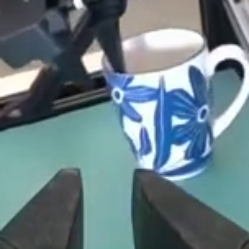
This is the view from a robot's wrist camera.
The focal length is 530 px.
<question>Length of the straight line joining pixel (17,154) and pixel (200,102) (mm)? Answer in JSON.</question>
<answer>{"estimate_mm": 199}</answer>
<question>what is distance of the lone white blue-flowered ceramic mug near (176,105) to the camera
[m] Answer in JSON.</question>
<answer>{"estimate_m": 0.408}</answer>
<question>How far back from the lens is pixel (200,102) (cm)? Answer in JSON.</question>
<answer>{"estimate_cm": 42.0}</answer>
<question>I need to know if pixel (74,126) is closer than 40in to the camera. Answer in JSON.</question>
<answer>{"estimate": true}</answer>
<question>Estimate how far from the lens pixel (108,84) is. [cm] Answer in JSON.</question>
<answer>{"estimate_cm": 41.4}</answer>
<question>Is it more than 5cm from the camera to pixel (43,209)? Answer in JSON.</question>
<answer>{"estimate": true}</answer>
